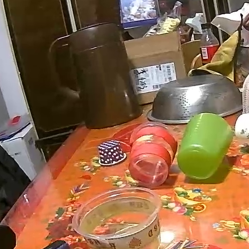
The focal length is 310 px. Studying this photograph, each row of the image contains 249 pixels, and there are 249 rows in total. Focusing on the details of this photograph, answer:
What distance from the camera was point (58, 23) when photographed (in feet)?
4.47

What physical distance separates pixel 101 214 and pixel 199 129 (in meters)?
0.21

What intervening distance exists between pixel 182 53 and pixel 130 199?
703 millimetres

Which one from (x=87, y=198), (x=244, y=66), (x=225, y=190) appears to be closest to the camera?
(x=225, y=190)

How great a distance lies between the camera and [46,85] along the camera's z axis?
4.754 feet

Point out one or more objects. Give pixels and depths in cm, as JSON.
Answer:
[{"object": "red cup", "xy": [151, 151], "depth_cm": 41.4}, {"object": "green cup", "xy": [203, 146], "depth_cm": 39.5}]

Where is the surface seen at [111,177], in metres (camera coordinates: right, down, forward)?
(-0.022, 0.085, 0.504)

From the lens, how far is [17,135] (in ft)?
4.72

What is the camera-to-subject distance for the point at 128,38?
1282 millimetres

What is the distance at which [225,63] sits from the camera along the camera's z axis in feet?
2.75

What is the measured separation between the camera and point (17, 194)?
3.844 feet

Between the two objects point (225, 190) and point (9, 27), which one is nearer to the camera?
point (225, 190)

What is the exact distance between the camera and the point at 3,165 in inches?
47.01

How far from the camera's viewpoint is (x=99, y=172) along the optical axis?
1.746 ft

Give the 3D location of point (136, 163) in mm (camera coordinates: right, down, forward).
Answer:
(16, 52, 420)

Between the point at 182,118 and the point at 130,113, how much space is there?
0.17 metres

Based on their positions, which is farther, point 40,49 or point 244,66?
point 40,49

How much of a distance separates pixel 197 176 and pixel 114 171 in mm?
162
